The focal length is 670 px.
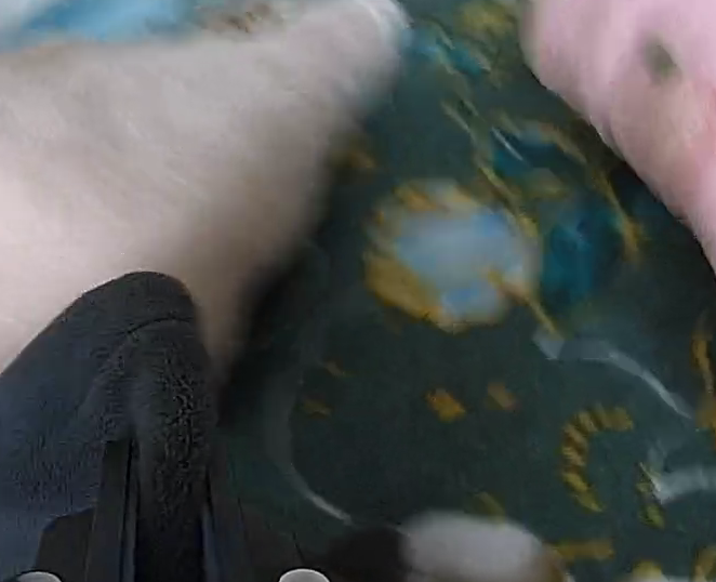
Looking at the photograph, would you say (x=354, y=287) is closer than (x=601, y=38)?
No

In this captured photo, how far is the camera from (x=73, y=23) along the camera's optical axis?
963 millimetres

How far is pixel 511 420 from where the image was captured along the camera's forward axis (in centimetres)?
21.4

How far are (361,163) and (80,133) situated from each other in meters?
0.144

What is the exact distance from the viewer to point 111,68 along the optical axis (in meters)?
0.309

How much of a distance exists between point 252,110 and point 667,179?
185mm

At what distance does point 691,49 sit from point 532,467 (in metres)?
0.131

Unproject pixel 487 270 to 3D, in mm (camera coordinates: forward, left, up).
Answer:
(258, -51, 8)

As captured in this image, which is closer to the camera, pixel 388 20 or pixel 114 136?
pixel 114 136

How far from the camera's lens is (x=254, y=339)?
0.971 feet

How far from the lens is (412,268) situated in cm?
27.8

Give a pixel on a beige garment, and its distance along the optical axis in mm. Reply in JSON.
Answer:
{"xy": [50, 193], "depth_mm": 249}

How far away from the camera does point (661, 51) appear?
6.86 inches

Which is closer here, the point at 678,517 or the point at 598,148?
the point at 678,517

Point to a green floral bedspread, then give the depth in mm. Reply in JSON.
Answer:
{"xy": [484, 357], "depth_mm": 235}

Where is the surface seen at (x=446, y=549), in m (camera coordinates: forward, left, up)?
(0.195, -0.031, -0.078)

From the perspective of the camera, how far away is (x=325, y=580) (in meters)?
0.081

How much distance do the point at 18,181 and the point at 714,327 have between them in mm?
273

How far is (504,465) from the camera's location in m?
0.205
